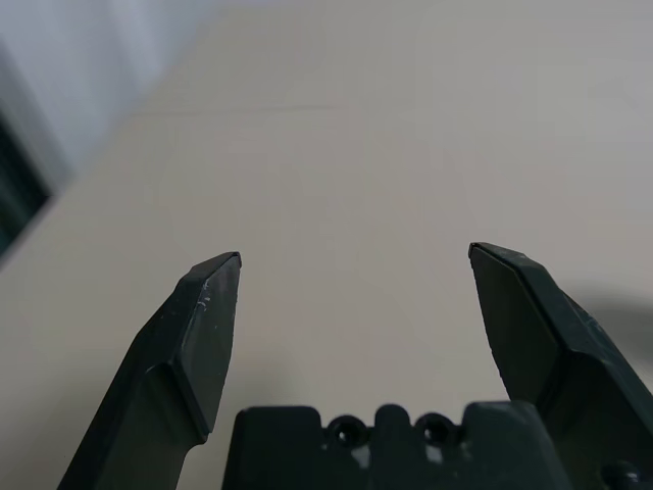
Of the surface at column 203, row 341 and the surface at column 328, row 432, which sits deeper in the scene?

surface at column 203, row 341

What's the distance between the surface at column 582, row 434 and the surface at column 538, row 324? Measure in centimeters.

2

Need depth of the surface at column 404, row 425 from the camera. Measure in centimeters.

6

